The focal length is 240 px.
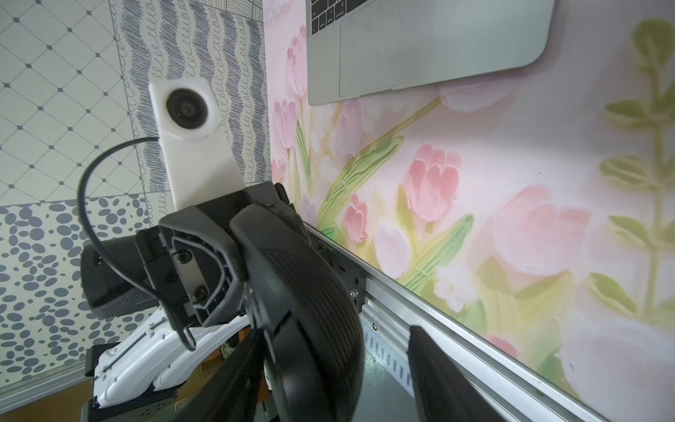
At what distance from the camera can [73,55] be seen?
0.40 meters

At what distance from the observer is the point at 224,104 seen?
552 millimetres

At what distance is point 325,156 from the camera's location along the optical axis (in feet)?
1.28

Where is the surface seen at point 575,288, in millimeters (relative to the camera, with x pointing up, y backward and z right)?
(-54, -167, 171)

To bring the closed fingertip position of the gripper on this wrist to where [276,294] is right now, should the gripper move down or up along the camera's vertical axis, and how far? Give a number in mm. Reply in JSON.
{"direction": "up", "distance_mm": 24}

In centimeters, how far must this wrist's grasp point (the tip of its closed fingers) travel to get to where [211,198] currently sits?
13.0

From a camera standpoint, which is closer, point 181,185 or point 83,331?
point 181,185

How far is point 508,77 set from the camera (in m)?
0.18

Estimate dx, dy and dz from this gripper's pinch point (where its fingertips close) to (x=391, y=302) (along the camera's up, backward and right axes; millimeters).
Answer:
(-69, -220, 76)

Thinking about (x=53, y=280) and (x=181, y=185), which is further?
(x=53, y=280)

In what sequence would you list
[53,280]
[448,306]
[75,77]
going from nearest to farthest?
1. [448,306]
2. [75,77]
3. [53,280]

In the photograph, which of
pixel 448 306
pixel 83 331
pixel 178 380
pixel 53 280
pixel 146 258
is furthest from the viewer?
pixel 83 331

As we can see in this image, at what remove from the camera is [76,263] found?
465 millimetres

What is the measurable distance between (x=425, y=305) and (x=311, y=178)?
0.27 metres

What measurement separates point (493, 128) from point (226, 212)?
0.705 ft

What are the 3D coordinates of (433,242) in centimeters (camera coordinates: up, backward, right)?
(-3.6, -25.3, 10.6)

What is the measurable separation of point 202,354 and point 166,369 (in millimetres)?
47

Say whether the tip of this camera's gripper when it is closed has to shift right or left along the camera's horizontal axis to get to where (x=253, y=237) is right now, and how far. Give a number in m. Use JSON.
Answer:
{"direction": "left", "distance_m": 0.032}

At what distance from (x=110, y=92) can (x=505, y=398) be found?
70.9cm

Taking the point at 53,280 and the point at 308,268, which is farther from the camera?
the point at 53,280

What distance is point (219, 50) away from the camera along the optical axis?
0.52 metres

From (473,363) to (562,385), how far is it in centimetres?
6.8

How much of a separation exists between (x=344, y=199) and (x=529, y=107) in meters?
0.24

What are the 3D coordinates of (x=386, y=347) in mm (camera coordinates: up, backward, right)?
(-184, -330, 73)

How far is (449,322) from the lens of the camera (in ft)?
0.82

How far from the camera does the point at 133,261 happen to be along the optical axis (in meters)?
0.19

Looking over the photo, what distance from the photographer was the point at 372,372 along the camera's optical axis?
36.3 cm
